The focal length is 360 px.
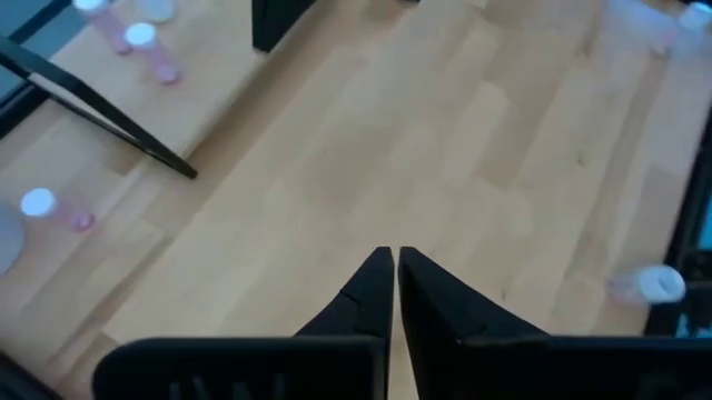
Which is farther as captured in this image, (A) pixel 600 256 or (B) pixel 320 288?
(A) pixel 600 256

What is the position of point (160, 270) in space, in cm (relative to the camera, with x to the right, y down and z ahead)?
(-20.6, 7.0, 37.1)

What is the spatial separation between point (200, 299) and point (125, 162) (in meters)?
0.185

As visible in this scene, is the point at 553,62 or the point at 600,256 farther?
the point at 553,62

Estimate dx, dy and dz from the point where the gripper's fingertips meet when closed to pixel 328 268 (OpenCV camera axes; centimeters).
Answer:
(-4.3, 5.0, 27.2)

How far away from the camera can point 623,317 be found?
15.03 inches

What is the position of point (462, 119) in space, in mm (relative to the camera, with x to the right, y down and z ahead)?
(130, -106, 453)

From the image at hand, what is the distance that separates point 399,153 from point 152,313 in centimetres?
31.5

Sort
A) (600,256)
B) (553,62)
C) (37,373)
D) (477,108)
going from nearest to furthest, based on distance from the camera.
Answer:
(37,373), (600,256), (477,108), (553,62)

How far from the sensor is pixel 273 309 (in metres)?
0.364

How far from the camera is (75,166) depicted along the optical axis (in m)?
0.404

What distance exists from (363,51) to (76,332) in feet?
1.487

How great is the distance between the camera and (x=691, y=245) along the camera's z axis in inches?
15.97

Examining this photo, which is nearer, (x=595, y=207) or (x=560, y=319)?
(x=560, y=319)

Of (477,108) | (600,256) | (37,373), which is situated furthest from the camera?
(477,108)

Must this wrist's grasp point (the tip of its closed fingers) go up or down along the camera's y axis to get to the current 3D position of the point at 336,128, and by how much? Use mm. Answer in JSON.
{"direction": "up", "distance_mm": 110}

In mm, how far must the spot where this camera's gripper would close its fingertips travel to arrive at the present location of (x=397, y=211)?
299

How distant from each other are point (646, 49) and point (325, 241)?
0.534m

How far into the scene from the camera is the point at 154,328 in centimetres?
35.2

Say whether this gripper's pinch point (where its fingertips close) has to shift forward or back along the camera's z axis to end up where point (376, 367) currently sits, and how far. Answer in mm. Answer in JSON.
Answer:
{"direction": "back", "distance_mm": 70}

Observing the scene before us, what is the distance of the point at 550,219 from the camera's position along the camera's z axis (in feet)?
1.359

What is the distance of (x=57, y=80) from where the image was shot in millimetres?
235

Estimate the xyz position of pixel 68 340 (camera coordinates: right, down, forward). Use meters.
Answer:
(-0.282, 0.133, 0.345)

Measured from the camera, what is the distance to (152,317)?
355 millimetres

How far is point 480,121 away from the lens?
45.3 centimetres

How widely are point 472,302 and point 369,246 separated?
1.062ft

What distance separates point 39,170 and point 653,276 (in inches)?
25.70
